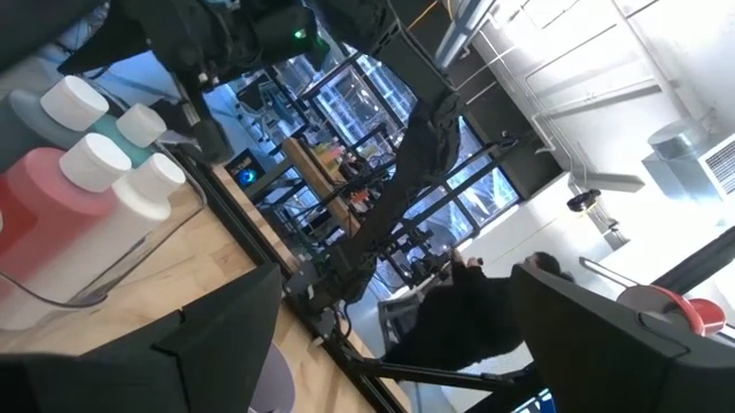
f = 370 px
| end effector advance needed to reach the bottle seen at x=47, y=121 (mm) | 130 |
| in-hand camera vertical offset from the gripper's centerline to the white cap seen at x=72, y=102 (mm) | 41 up |
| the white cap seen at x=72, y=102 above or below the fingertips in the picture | above |
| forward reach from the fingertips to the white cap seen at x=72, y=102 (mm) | 135 |
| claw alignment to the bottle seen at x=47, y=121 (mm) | 205 left and 30 up |
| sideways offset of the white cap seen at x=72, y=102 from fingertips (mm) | 191 left |
